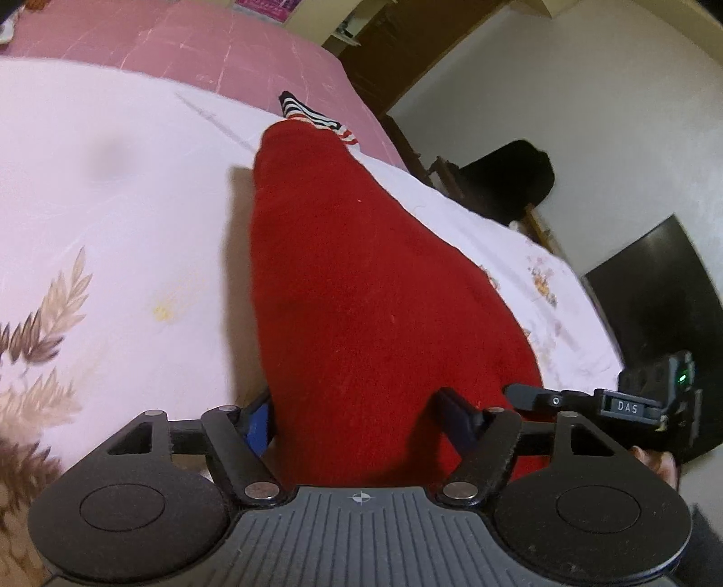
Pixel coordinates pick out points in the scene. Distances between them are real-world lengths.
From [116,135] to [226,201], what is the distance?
9.8cm

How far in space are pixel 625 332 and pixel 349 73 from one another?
288.9cm

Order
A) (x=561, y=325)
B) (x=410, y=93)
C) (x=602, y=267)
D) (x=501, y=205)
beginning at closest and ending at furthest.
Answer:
(x=561, y=325), (x=602, y=267), (x=501, y=205), (x=410, y=93)

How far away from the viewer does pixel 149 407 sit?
0.117 metres

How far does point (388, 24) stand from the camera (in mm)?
2042

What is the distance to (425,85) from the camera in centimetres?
276.1

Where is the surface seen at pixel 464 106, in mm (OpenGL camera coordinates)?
(905, 1812, -2462)

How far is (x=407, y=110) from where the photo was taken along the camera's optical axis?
295.3 cm

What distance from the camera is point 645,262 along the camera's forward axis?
1346mm

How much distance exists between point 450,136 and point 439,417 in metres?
3.021

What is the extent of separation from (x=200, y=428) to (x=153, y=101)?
0.257 metres

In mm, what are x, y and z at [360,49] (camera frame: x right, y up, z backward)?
(-11, 2247, -2227)

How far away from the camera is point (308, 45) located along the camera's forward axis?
1.293 metres

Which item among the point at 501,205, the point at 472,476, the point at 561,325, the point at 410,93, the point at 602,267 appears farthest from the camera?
the point at 410,93

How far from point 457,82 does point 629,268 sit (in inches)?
88.71

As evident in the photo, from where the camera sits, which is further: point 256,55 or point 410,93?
point 410,93

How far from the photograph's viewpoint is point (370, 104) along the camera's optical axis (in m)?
2.854

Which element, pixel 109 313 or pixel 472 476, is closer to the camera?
pixel 472 476

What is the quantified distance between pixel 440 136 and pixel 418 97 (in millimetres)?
607

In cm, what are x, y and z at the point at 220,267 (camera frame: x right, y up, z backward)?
(-7.8, 2.5, -17.4)

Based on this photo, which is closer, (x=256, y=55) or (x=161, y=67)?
(x=161, y=67)

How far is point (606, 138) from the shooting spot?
159.9 centimetres

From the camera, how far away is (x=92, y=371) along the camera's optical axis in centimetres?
10.6
